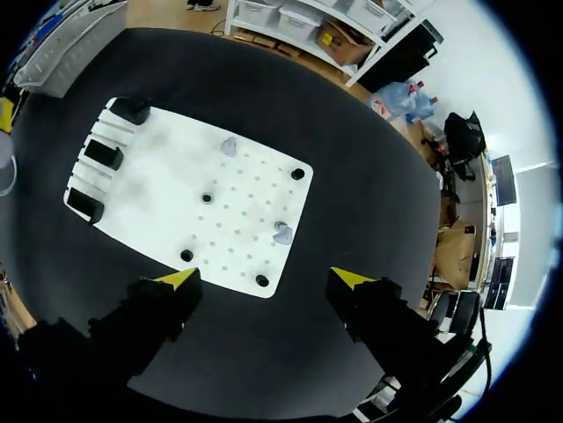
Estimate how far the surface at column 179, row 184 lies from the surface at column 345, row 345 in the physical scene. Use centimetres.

Roughly 31.5 cm in a straight line.

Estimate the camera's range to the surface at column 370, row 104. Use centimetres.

Depth: 122.2 cm.

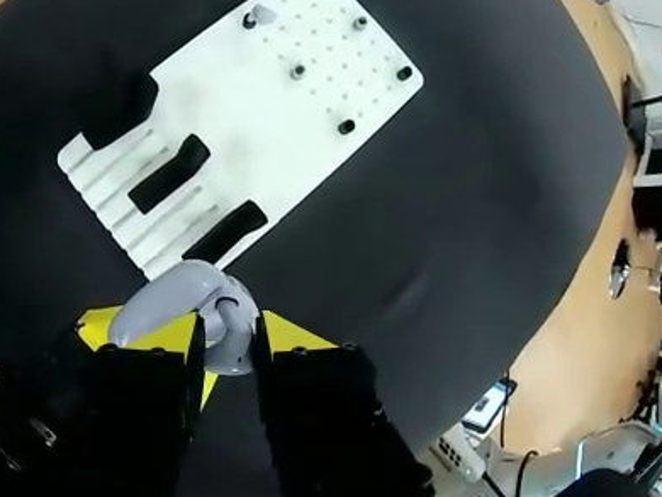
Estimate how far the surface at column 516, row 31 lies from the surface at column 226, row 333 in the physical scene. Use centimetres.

Roughly 45.9 cm in a straight line.

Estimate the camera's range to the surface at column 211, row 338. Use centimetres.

Depth: 11.1 cm.

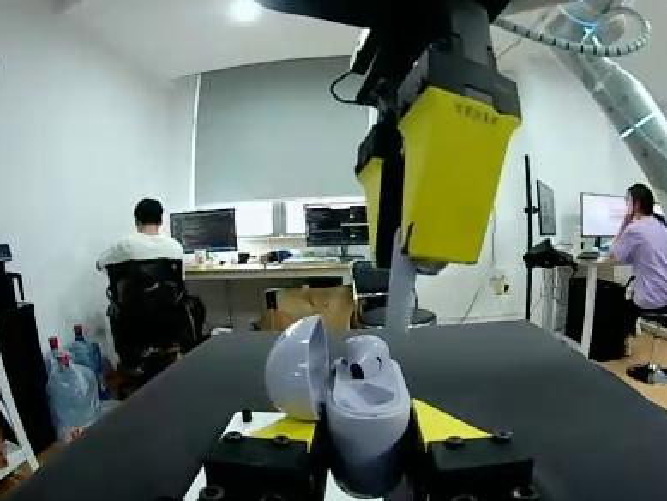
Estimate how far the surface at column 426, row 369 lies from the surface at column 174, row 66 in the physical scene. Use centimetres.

Roughly 328.6 cm in a straight line.

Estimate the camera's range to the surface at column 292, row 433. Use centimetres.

Depth: 8.9 cm.

